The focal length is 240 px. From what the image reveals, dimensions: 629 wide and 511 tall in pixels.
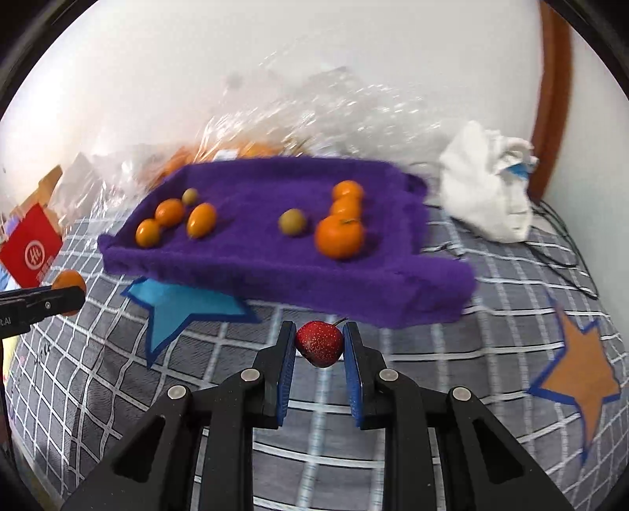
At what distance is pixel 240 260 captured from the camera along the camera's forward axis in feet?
0.603

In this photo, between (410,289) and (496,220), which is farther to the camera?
(496,220)

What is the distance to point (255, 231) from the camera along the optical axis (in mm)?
257

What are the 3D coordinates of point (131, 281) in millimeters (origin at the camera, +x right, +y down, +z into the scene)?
(-217, 16, 217)

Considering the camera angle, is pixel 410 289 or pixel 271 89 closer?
pixel 410 289

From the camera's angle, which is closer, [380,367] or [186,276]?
[380,367]

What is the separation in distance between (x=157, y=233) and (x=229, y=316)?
154 mm

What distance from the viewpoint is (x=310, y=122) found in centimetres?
35.9

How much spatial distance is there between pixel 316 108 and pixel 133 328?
41.6 centimetres

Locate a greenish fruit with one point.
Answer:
(293, 222)

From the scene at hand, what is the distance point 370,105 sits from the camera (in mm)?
322

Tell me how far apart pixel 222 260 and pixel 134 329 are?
0.120 m

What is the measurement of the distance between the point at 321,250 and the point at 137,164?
0.407 metres

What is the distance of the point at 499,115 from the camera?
32.0cm

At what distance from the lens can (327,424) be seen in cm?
13.1

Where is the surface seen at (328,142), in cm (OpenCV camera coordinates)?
(1.5, -19.2, 33.5)

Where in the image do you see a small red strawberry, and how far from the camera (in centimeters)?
(319, 343), 10.6 centimeters

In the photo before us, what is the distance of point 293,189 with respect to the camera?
313mm

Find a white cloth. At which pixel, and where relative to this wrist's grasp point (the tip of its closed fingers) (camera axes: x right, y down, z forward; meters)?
(488, 197), offset (0.181, -0.113, 0.079)

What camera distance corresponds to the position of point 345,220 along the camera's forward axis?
20.7cm
